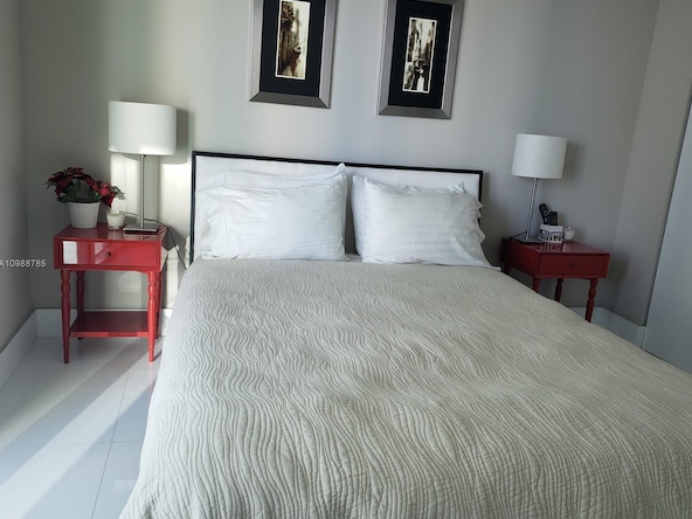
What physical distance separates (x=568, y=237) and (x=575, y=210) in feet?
0.81

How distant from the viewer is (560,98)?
3502 millimetres

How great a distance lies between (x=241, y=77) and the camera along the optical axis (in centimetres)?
306

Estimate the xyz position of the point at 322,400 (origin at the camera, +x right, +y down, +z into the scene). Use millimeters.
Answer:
(-57, 335, 1352)

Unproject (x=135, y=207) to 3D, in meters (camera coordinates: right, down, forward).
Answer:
(-1.15, -0.28, 3.10)

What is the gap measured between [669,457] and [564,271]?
2.19 meters

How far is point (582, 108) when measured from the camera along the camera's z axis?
140 inches

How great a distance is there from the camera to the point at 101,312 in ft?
10.5

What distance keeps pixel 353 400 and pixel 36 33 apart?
8.35 ft

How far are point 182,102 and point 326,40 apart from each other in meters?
0.84

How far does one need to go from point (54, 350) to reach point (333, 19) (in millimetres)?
2298

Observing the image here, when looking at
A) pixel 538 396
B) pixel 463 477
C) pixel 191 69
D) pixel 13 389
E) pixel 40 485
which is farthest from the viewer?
pixel 191 69

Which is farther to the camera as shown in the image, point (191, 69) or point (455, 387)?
point (191, 69)

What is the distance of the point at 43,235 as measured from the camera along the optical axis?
304 cm

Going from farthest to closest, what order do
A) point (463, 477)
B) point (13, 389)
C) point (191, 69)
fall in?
point (191, 69) > point (13, 389) > point (463, 477)

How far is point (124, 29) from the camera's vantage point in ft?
9.49

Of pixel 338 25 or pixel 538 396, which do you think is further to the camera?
pixel 338 25

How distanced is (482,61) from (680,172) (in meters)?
1.38

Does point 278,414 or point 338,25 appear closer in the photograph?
point 278,414

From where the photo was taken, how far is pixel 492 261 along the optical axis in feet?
12.1

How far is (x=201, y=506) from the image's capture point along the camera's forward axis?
1032mm

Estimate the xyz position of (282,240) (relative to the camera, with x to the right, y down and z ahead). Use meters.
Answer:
(-0.31, -0.09, 2.80)

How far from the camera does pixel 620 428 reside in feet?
4.38
